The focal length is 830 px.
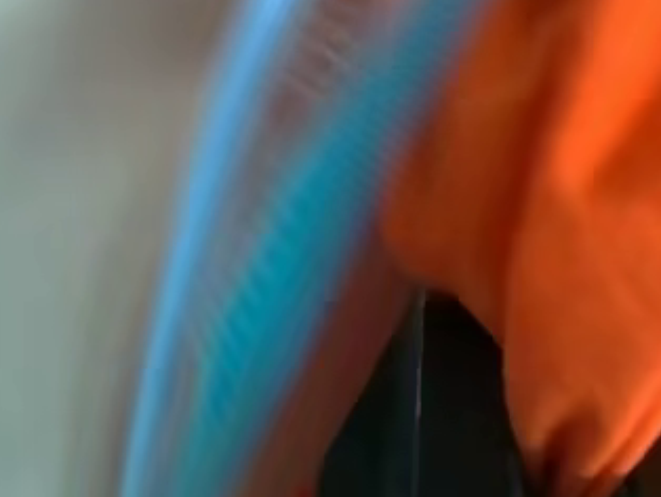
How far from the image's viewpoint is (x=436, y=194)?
7.1cm

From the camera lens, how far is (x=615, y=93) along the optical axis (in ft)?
0.201

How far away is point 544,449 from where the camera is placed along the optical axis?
6.2 centimetres

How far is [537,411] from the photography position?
62 millimetres

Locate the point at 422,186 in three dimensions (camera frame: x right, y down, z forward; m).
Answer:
(0.008, -0.006, 0.074)

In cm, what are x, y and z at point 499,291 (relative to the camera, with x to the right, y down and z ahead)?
(1.4, 0.4, 6.7)

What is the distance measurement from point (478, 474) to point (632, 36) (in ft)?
0.115

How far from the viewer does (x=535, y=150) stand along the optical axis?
0.207 feet

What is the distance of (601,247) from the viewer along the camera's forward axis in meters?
0.059

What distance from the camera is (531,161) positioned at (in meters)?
0.063

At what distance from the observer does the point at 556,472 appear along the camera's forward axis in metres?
0.062

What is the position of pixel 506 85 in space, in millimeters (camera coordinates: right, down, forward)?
(14, -13, 66)

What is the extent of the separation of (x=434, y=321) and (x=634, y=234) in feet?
0.062

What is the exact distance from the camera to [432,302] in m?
0.072
